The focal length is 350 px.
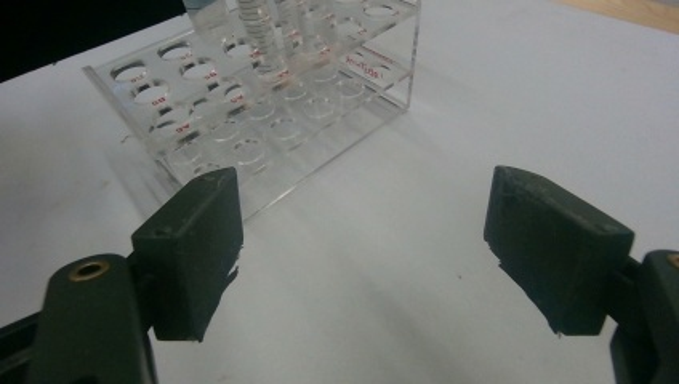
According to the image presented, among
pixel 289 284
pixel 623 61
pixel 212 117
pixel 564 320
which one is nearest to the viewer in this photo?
pixel 564 320

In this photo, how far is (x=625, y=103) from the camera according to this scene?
22.8 centimetres

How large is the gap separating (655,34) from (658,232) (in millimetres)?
200

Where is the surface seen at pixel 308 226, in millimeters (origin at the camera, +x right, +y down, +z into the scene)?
(-16, 18, 185)

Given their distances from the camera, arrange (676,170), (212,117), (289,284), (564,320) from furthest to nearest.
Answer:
(676,170) > (289,284) > (212,117) > (564,320)

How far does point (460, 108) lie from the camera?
236 millimetres

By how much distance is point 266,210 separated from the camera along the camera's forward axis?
0.633 ft

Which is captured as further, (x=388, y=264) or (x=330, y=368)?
(x=388, y=264)

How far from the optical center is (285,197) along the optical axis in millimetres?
198

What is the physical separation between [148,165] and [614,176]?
27.6 centimetres

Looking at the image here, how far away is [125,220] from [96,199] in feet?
0.10

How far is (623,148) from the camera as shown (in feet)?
0.67

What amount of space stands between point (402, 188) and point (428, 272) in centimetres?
5.2

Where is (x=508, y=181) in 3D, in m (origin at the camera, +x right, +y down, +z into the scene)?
(0.043, -0.003, 0.088)

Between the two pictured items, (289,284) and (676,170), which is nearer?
(289,284)

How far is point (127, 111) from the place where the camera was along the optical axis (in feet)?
0.47

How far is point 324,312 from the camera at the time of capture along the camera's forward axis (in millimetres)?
156

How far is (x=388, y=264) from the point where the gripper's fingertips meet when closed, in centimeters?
6.5

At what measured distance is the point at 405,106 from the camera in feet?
0.77

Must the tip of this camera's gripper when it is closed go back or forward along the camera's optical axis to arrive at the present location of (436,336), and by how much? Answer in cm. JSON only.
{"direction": "forward", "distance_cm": 3.4}

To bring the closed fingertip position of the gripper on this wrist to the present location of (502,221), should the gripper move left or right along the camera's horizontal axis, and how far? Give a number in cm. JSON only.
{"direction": "right", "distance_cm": 3.4}

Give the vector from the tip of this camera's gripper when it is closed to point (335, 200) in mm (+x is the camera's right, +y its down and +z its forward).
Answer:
(-11, -1, 82)

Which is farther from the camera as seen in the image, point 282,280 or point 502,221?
point 282,280

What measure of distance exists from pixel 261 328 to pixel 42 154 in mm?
205

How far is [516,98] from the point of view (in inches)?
9.41

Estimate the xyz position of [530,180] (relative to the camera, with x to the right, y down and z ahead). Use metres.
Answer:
(0.049, -0.003, 0.088)
